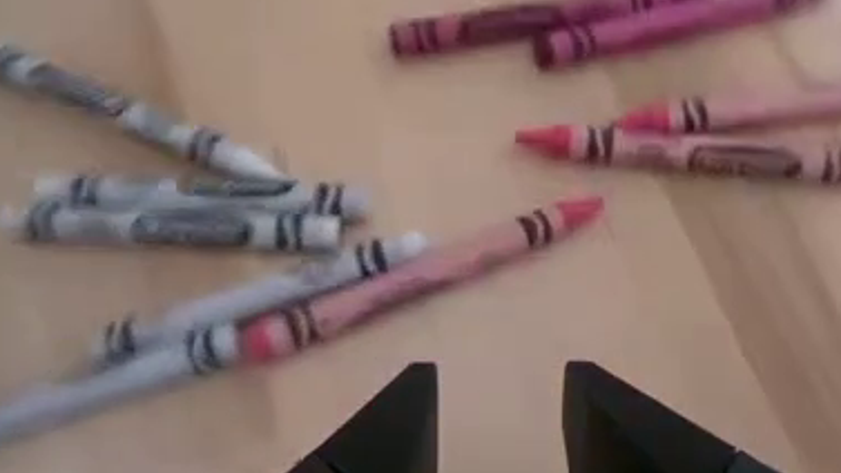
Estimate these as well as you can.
**Question:** If the gripper closed right now aiming at the pink crayon near [833, 166], on which side of the pink crayon near [833, 166], from the camera's view, would the gripper close, left or right?
**Answer:** Left.

**Question:** Which direction, right or left, should a viewer glance to move from the pink-red crayon near [569, 45] over to the pink crayon near [833, 166] in this picture?
**Answer:** Right.

